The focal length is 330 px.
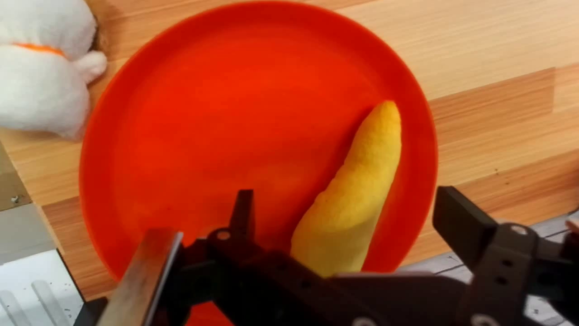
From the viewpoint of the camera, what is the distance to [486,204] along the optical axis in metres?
0.224

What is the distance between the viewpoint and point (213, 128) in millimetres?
180

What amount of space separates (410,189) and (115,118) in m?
0.163

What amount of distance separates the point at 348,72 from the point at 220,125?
0.248 ft

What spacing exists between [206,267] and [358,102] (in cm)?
12.3

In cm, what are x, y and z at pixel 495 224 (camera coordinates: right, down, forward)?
(7.8, 2.3, 12.6)

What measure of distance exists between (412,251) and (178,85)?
0.175 m

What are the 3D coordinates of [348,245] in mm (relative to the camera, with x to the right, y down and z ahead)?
(30, 42, 169)

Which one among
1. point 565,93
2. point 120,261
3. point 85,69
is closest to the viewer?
point 85,69

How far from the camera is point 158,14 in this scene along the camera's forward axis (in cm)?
16.3

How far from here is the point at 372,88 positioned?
0.185 m

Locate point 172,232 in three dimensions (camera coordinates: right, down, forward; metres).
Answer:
(-0.040, 0.023, 0.112)

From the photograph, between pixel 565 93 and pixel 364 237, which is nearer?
pixel 364 237

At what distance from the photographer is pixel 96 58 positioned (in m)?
0.155

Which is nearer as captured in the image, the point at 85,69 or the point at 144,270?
the point at 144,270

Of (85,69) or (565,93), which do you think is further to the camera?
(565,93)

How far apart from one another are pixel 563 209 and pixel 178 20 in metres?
0.278

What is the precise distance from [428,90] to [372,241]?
0.314 ft

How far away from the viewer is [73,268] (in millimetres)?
194

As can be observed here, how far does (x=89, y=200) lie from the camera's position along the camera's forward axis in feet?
0.542

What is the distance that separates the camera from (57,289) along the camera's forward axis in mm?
200

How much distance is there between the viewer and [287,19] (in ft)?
0.528

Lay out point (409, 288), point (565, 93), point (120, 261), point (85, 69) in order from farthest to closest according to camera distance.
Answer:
1. point (565, 93)
2. point (120, 261)
3. point (85, 69)
4. point (409, 288)
